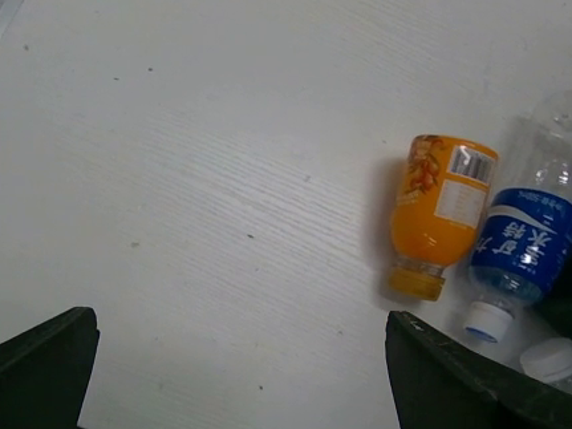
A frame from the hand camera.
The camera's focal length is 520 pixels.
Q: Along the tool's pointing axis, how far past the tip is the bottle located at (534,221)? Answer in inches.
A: 7.2 inches
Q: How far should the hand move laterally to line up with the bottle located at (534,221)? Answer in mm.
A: 207 millimeters right
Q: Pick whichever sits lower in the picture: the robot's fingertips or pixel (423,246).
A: the robot's fingertips
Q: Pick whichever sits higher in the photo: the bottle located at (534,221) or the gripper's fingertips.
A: the bottle located at (534,221)
